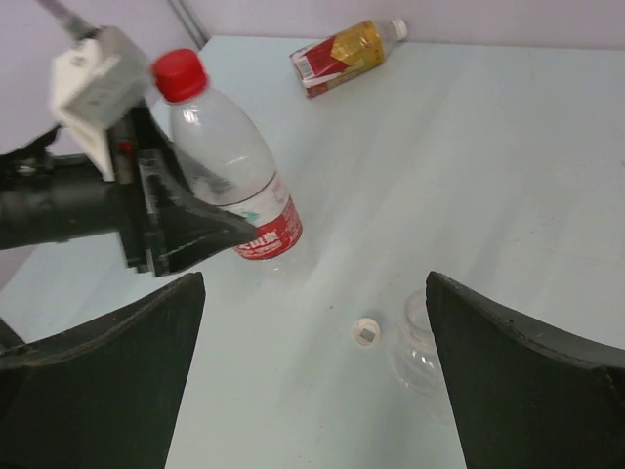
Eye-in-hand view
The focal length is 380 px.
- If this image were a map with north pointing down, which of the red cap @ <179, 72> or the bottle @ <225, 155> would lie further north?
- the bottle
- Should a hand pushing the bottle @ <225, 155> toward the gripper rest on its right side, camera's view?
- no
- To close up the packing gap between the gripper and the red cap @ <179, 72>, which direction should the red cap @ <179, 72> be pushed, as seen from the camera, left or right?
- right
